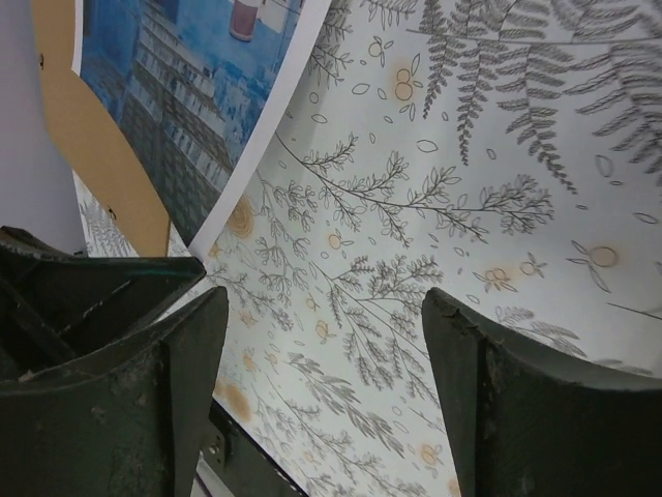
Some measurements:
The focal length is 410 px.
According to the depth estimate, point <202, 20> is 249 mm from the camera.
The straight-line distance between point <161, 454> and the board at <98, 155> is 436 mm.
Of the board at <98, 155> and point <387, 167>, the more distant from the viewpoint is the board at <98, 155>.
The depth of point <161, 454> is 92 mm.
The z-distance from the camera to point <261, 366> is 344 mm.
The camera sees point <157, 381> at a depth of 90 mm.
